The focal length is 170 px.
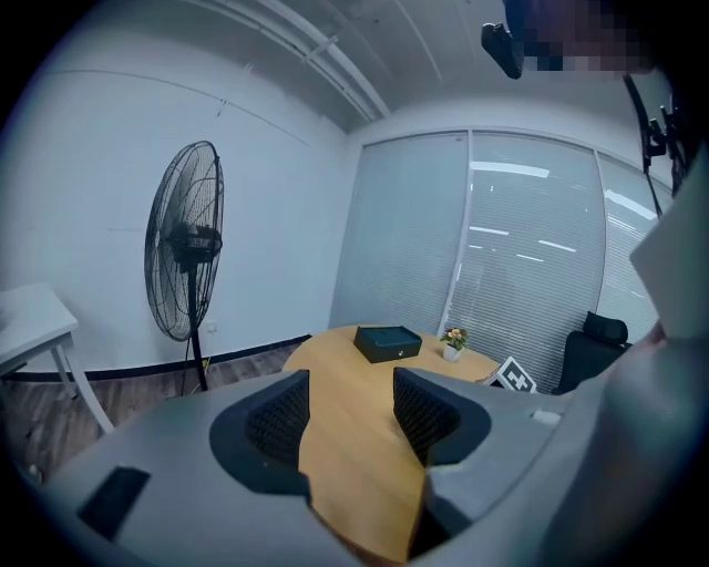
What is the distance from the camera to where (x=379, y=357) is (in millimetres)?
559

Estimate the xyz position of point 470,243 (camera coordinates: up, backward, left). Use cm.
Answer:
(29.6, -104.1, -83.0)

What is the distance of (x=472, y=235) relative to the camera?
3.375 feet

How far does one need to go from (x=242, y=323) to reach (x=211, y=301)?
0.323m

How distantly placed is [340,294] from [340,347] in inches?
44.45

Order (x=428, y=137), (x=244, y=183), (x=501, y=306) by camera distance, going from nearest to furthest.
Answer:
(x=501, y=306)
(x=244, y=183)
(x=428, y=137)

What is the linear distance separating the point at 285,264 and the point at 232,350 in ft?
3.025

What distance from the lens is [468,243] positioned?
1051 millimetres

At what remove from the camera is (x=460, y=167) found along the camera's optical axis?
1.034 metres

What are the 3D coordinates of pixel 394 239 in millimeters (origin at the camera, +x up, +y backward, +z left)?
(384, -1388, -349)

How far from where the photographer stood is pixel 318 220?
62.73 inches

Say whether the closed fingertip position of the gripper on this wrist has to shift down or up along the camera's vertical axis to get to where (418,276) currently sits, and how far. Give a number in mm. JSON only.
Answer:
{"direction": "up", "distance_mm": 117}

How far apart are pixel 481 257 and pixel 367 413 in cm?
119.4

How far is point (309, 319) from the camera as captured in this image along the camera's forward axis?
67.93 inches

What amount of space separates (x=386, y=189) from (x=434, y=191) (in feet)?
1.491

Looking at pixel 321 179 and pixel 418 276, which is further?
pixel 321 179

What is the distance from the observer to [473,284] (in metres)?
1.036

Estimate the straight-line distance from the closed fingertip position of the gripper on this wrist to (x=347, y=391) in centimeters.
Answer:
36.9

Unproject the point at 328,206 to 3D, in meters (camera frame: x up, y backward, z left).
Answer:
(0.814, -1.642, 0.269)

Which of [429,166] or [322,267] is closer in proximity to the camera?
[429,166]

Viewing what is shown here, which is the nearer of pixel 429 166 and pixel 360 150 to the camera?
pixel 429 166

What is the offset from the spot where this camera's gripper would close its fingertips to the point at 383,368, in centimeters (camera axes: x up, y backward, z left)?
(-23.8, -43.1, -9.5)

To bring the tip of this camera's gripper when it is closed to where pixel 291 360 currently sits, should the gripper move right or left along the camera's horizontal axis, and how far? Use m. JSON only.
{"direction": "left", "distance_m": 0.203}

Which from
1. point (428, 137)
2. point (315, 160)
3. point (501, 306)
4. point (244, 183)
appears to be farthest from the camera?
point (315, 160)

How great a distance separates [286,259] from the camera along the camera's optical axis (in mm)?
1444

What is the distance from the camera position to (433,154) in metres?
1.146

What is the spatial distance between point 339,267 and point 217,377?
1.507 metres
